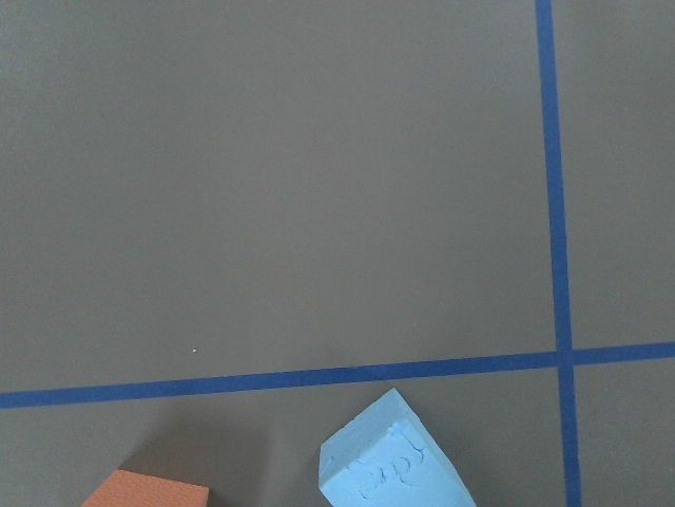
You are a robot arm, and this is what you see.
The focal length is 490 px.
Taking 670 millimetres as the threshold, is the spot at pixel [73, 161] beyond it from the camera? True or false?
=> False
Please report how much more distance separates the camera from the spot at pixel [317, 241] than from the spot at pixel [425, 467]. Answer in mm. No need to be exact.
=> 54 millimetres
Does the spot at pixel [74, 39] fall at a range of less than 700 millimetres from the camera? True or false?
=> True
please estimate depth for the spot at pixel [415, 175]
Answer in mm. No need to be exact.
=> 303 millimetres
Distance from camera to the spot at pixel [256, 47]: does it exceed 600 millimetres? True or false?
=> False
distance camera the spot at pixel [586, 135]
Answer in mm. No need to be exact.
=> 304 millimetres
how far the spot at pixel [73, 161] from the spot at pixel [415, 175]
Answer in mm. No need to be exact.
=> 211 millimetres
